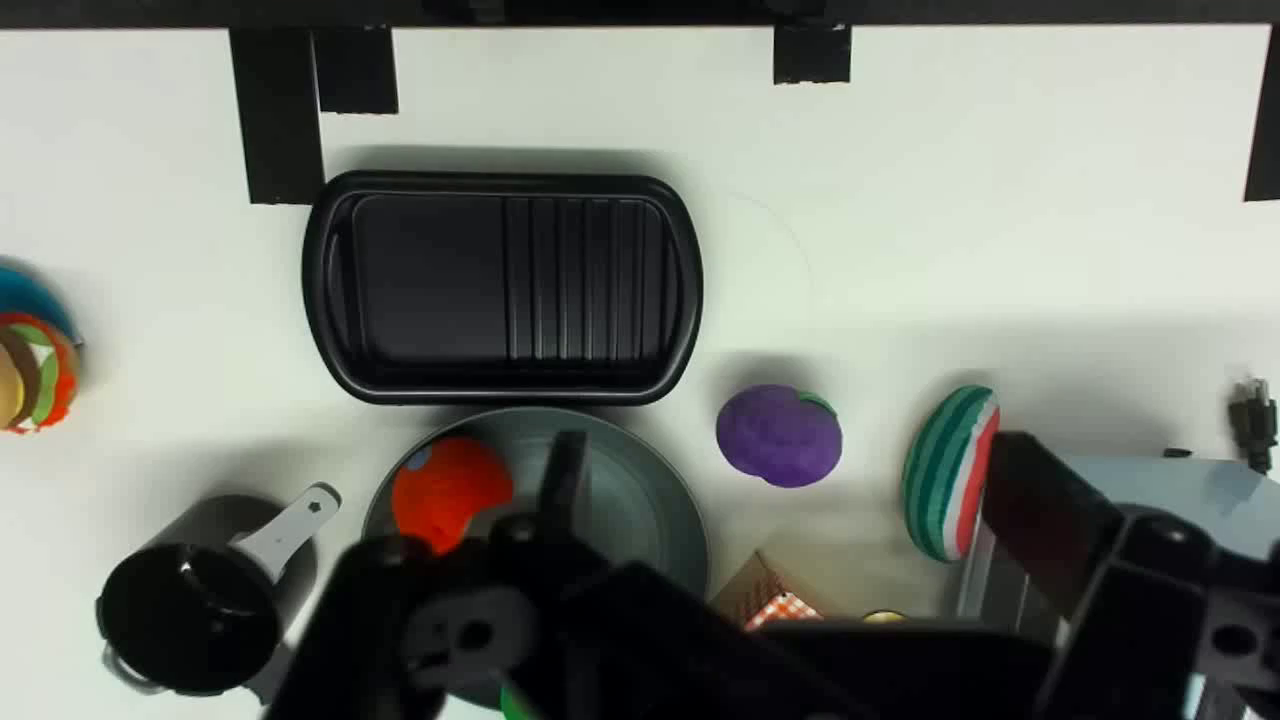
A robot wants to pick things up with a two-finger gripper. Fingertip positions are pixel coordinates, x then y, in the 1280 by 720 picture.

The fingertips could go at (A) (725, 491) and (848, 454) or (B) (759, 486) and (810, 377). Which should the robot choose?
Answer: B

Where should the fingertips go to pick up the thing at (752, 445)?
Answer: [[771, 488], [779, 375]]

